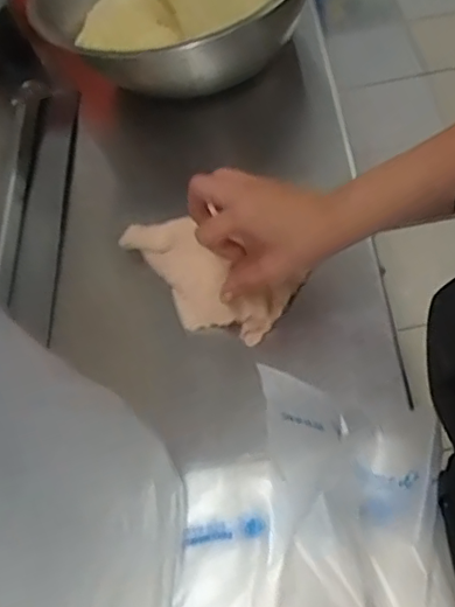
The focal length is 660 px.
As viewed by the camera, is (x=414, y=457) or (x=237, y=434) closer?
(x=414, y=457)

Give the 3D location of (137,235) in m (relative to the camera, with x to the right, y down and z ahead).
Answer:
(-0.082, -0.066, 0.634)

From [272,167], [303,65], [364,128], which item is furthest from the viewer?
[364,128]

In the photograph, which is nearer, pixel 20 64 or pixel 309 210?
pixel 309 210

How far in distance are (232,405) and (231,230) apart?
0.459 feet

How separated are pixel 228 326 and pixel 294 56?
399mm

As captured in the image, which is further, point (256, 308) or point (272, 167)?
point (272, 167)

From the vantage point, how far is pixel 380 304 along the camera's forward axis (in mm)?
560

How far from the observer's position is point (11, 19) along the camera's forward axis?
3.132 ft

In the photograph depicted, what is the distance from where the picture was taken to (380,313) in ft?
1.830

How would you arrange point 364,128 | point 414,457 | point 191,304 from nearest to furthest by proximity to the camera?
point 414,457 < point 191,304 < point 364,128

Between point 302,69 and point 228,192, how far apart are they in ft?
1.229

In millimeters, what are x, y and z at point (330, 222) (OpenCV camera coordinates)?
(79, -61, 485)

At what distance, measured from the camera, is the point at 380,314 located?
1.829ft

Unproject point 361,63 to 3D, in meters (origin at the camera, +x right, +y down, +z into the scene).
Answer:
(0.397, -0.710, 1.876)

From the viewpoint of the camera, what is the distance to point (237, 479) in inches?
19.10

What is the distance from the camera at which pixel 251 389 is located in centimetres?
54.0

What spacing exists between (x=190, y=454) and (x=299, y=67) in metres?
0.516

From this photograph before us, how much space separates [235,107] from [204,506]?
496mm

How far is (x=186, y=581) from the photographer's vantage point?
0.448 meters

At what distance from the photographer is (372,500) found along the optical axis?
17.49 inches

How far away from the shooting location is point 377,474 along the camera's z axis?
1.478 ft

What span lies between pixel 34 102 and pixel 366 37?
1433 millimetres
